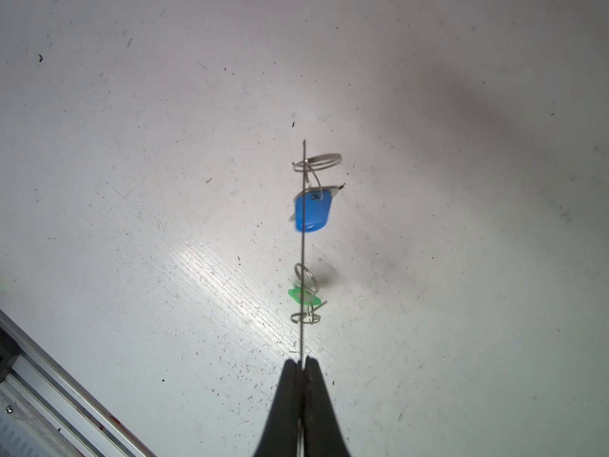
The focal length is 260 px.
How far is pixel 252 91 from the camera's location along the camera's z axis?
25.3cm

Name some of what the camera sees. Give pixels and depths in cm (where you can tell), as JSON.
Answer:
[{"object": "blue-tagged key", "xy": [313, 212]}, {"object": "tabletop", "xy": [96, 158], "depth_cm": 28.0}, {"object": "green-tagged key", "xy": [307, 296], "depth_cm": 26.4}]

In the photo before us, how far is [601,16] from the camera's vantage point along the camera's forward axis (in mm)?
213

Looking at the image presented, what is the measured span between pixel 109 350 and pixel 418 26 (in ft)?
1.490

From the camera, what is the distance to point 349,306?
0.850ft

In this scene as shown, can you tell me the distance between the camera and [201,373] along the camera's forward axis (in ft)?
0.940

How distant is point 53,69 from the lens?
0.277 meters

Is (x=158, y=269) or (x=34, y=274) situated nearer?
(x=158, y=269)

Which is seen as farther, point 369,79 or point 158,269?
point 158,269

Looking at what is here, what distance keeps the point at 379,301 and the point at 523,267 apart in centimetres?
13.0

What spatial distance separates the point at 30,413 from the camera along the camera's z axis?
0.316 meters

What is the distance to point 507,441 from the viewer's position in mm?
251

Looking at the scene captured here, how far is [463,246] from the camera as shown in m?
0.241

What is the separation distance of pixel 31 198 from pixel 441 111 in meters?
0.454

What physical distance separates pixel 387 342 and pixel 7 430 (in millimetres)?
488

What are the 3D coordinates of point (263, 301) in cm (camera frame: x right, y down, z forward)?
(-4.3, 7.2, 27.0)

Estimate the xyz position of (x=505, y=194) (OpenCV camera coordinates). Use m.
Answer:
(0.180, -0.029, 0.233)

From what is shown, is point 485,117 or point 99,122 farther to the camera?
point 99,122
